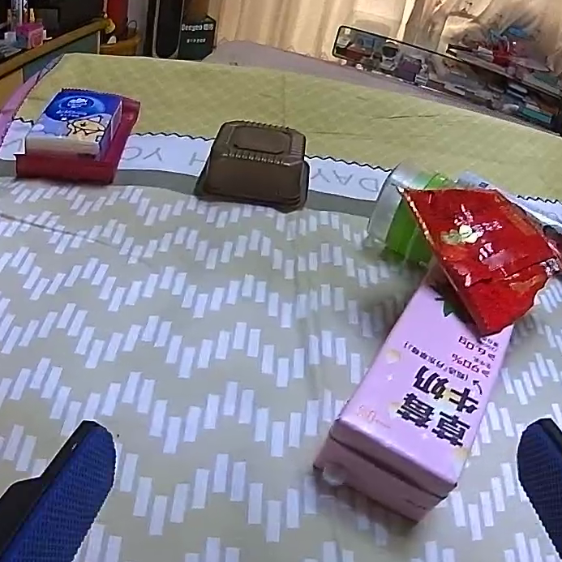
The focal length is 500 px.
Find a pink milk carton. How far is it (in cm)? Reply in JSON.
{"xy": [402, 436], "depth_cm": 16.5}
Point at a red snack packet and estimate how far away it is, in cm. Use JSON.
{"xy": [497, 257], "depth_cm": 23.8}
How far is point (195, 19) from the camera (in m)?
2.333
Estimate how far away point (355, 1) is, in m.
2.449
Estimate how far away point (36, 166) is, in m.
0.280
